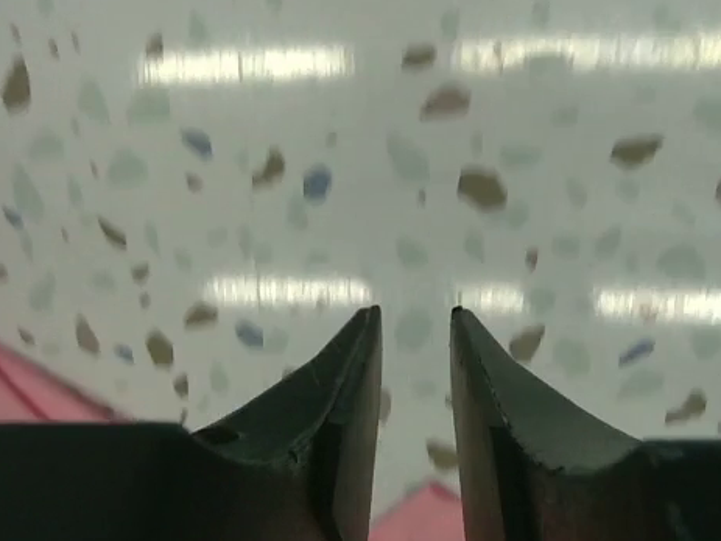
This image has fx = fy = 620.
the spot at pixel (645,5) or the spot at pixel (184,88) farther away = The spot at pixel (184,88).
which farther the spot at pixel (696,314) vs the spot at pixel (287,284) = The spot at pixel (287,284).
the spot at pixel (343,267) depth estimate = 28 centimeters.
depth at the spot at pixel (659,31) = 22 centimeters.
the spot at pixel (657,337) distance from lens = 25 centimeters.
